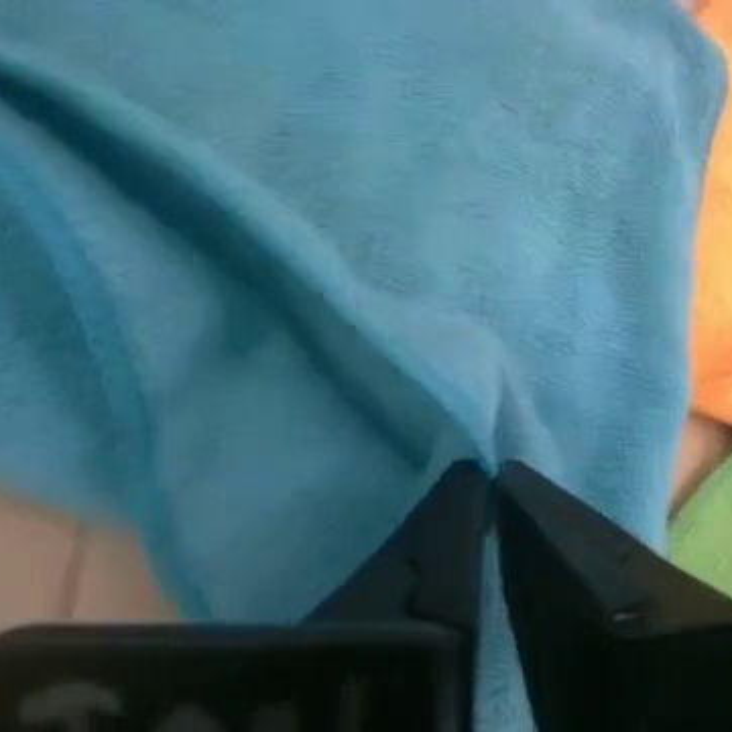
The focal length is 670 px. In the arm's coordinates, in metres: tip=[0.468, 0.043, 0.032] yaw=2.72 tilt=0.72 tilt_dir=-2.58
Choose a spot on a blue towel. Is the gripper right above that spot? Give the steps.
Blue towel: pixel (482, 432)
Spot straight below the gripper: (415, 487)
Gap right in the picture: about 0.002 m
Gap up in the picture: about 0.008 m
Picture right, in the arm's axes = (cos(yaw), sin(yaw)) = (cos(2.72), sin(2.72)) = (-0.912, 0.409)
Picture up, in the arm's axes = (-sin(yaw), cos(yaw)) = (-0.409, -0.912)
Move = gap right * picture right + gap up * picture up = 0.002 * (-0.912, 0.409) + 0.008 * (-0.409, -0.912) = (-0.005, -0.006) m
Goal = tip + move = (0.468, 0.043) + (-0.005, -0.006) = (0.463, 0.037) m
Length of the move = sqrt((-0.005)^2 + (-0.006)^2) = 0.008 m
Lined up (within 0.02 m)? 0.008 < 0.02, so yes
